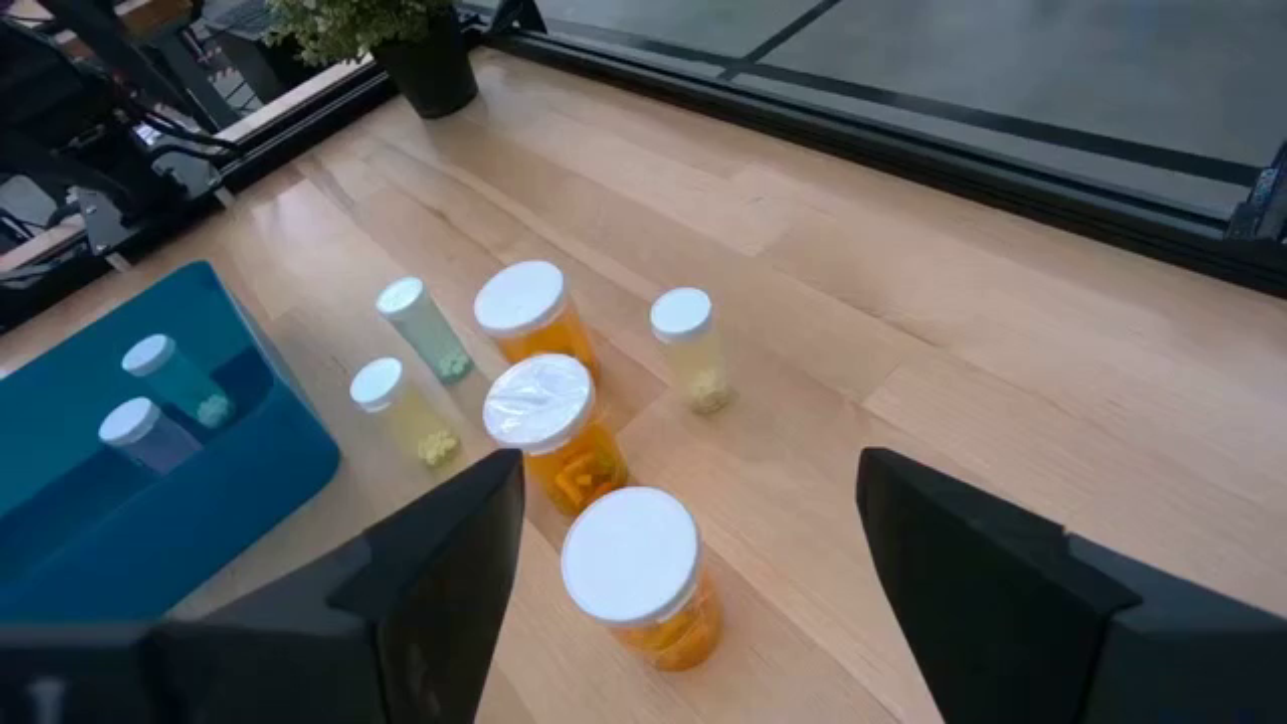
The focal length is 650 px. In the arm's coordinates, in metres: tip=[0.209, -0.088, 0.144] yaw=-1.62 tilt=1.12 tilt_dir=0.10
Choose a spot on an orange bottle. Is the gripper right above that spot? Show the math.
Orange bottle: at (634, 568)
Spot straight below the gripper: (810, 722)
Error right in the image: about -0.045 m
Error up in the image: about 0.034 m
Image right, in the arm's axes = (cos(yaw), sin(yaw)) = (cos(-1.62), sin(-1.62)) = (-0.049, -0.999)
Image up, in the arm's axes = (-sin(yaw), cos(yaw)) = (0.999, -0.049)
Move = error right * image right + error up * image up = -0.045 * (-0.049, -0.999) + 0.034 * (0.999, -0.049) = (0.036, 0.043) m
Target = tip + move = (0.209, -0.088) + (0.036, 0.043) = (0.245, -0.045) m
Length of the move = sqrt(0.036^2 + 0.043^2) = 0.056 m
Lined up (within 0.02 m)? 0.056 >= 0.02, so no
